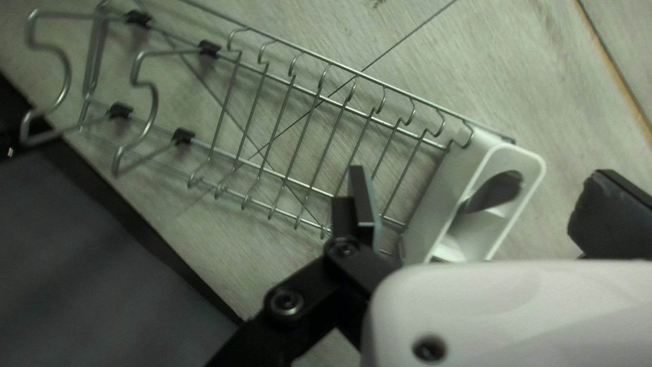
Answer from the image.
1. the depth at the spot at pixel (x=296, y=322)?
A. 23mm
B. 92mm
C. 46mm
B.
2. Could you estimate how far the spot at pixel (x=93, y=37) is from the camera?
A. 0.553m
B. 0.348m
B.
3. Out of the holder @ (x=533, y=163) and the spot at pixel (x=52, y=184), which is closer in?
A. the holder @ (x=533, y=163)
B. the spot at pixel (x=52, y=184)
A.
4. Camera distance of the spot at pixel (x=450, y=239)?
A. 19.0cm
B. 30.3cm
B.
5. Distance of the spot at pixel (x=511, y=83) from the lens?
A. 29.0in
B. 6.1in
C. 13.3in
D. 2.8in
C.
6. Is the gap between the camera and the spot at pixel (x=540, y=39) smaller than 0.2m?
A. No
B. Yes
A.
